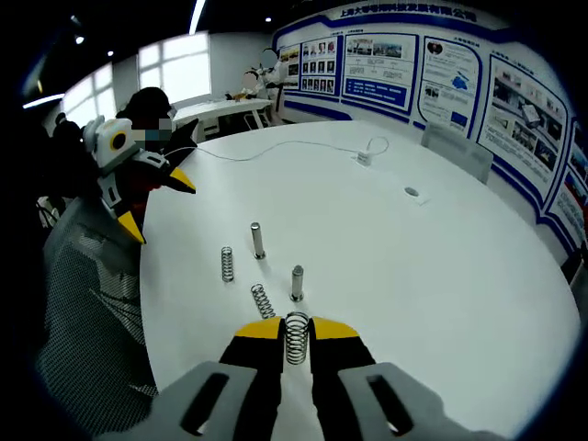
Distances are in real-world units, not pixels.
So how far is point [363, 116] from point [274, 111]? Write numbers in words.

one hundred twenty-one centimetres

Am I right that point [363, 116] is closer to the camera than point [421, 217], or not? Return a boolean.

false

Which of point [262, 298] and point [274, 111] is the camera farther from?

point [274, 111]

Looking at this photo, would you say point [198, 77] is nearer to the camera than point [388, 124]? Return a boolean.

false

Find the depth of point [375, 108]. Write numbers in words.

two hundred one centimetres

